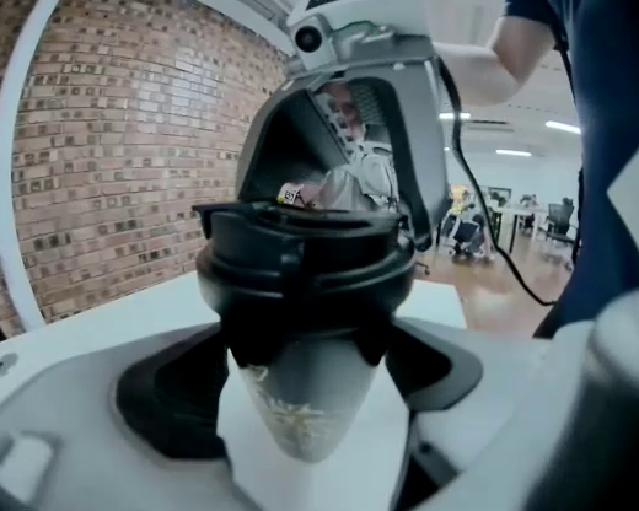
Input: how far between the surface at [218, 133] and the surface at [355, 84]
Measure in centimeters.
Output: Roughly 123.2 cm.
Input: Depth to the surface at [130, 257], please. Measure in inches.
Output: About 25.1 in.
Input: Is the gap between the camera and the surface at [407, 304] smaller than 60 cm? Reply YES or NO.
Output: YES
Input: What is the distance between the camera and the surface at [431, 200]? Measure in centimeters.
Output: Maybe 6.6 cm.
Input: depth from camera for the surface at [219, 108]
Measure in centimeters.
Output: 83.7 cm from the camera.
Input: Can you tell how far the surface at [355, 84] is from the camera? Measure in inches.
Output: 3.0 in or so.
